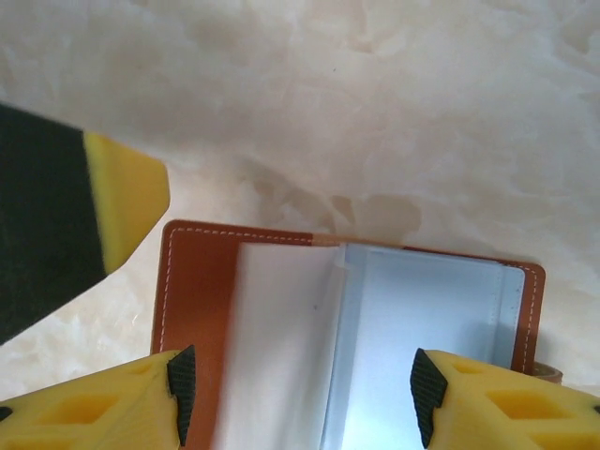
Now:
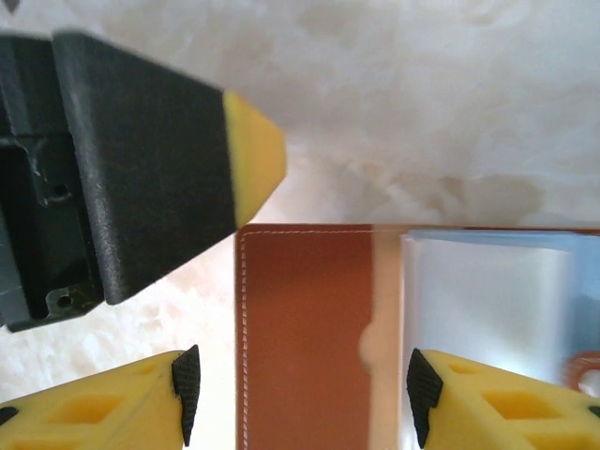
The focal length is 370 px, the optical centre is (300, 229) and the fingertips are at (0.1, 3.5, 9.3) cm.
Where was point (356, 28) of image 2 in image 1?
[248, 45]
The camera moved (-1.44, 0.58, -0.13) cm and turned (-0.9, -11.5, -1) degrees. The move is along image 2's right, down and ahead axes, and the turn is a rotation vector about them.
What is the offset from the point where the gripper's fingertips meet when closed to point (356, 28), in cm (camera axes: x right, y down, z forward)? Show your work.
In image 1: (248, 45)
Lens distortion: small
Without the rotation = (248, 45) rotated by (0.9, 11.5, 1) degrees = (326, 39)
Parallax in x = 326 − 356 = -30 px
Pixels from centre = 326 − 300 = 26 px
Depth = (focal length × move right − pixels from centre × move ahead) ÷ parallax = (370 × (-1.44) − 26 × (-0.13)) ÷ (-30) = (-532.8 − (-3.38)) ÷ (-30) = -529.42 ÷ (-30) = 17.6 cm
Right of the camera = (x − centre x) × depth ÷ focal length = (356 − 300) × 17.6 ÷ 370 = 2.7 cm
Down from the camera = (y − centre y) × depth ÷ focal length = (28 − 229) × 17.6 ÷ 370 = -9.6 cm
Offset = (right, down, depth) − fingertips = (2.7, -9.6, 17.6) − (0.1, 3.5, 9.3) = (2.6, -13.1, 8.3) cm
Between the fingers? no
